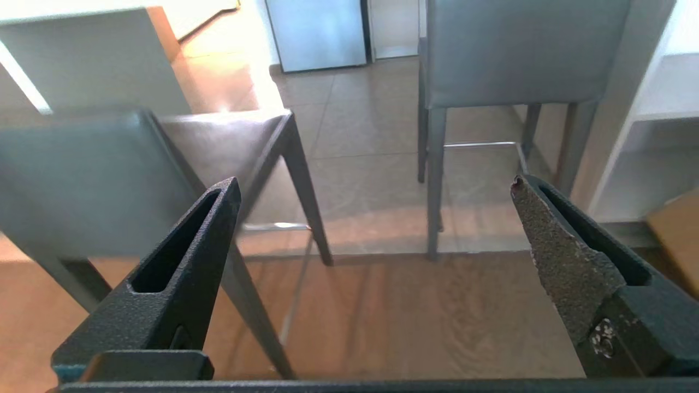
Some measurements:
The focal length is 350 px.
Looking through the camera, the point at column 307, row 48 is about 239.7 cm away.
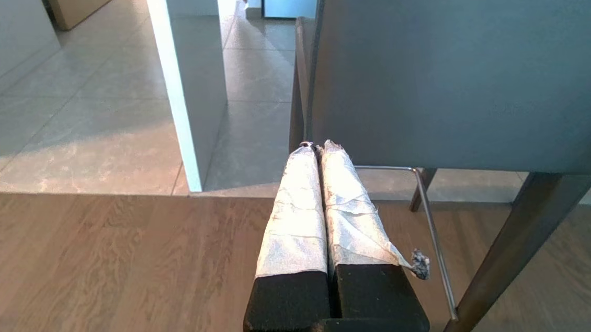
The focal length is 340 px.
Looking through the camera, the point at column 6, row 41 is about 150.4 cm away.
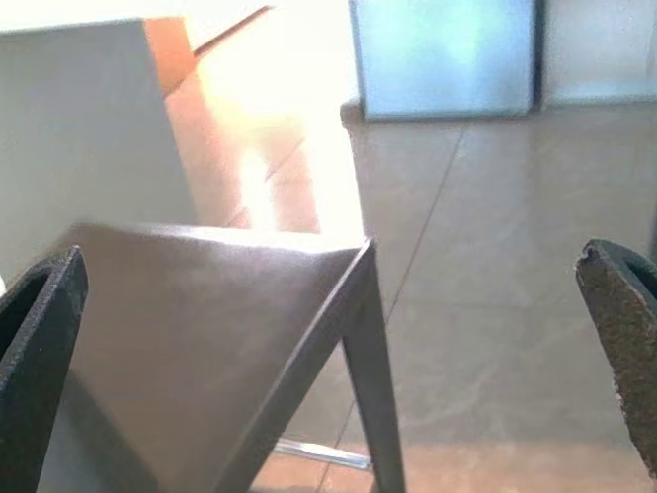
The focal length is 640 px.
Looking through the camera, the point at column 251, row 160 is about 231.4 cm away.
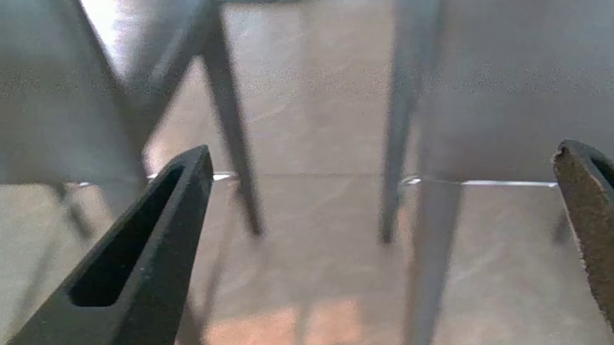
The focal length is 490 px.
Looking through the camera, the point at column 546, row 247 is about 101.1 cm away.
